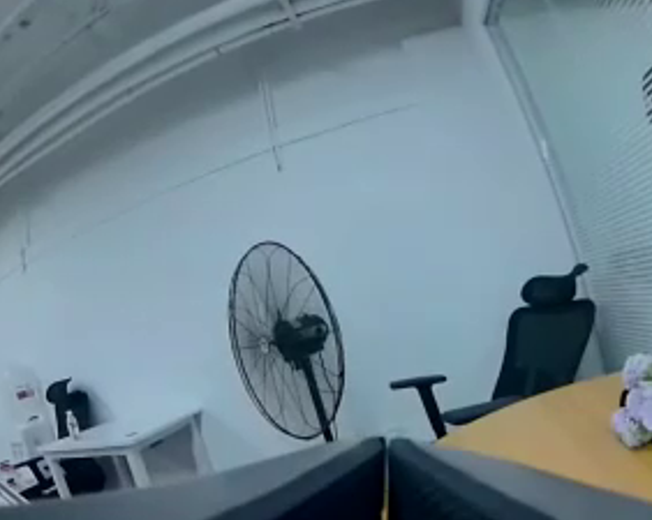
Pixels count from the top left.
- What's the front-to-back distance from the surface at (x=447, y=315) to the surface at (x=142, y=125), relative to the camera? Spell it out.
- Seventy-two centimetres.
- Which one is more distant from the lens: the surface at (x=121, y=93) or the surface at (x=512, y=162)?
- The surface at (x=121, y=93).
- camera to the surface at (x=408, y=287) distance pls
Spell it out.
- One hundred seventy-four centimetres.
- Work out how far the surface at (x=276, y=119) is from the surface at (x=408, y=287). Spell it out.
- One hundred twenty-nine centimetres.
- I'd like to know the distance between the surface at (x=512, y=162) and the surface at (x=447, y=315). Spell it out.
- Eighty-nine centimetres.
- What's the camera depth reading for the surface at (x=354, y=338)? Spell it out.
- One hundred eighty centimetres.
- How far is the surface at (x=276, y=119) from me, looking through this camera? Spell it out.
- Two hundred eight centimetres.
